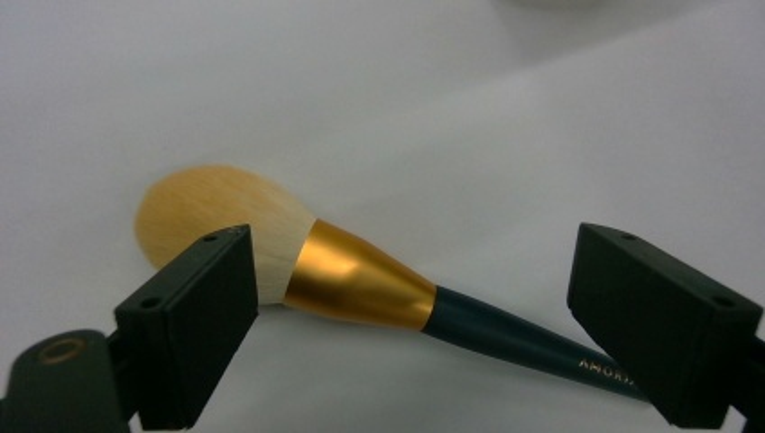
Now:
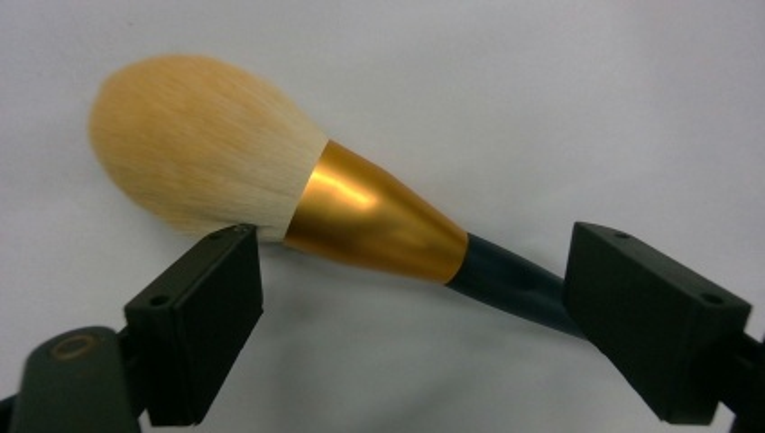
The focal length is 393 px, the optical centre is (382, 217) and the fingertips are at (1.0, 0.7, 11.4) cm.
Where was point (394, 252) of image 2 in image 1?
[374, 305]
